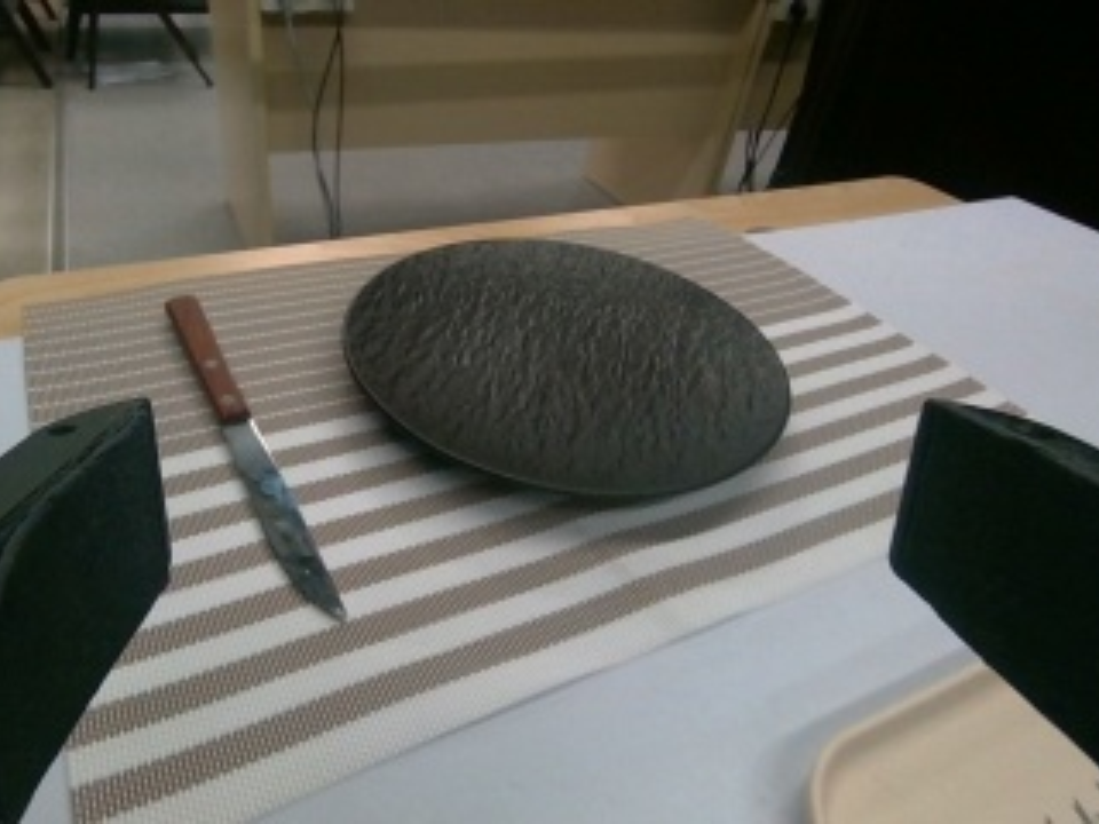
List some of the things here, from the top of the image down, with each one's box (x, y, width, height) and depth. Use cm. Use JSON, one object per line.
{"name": "striped woven placemat", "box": [24, 223, 975, 601], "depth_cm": 26.1}
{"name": "black round plate", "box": [343, 240, 447, 258], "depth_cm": 36.3}
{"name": "knife with wooden handle", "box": [165, 295, 182, 326], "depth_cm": 28.1}

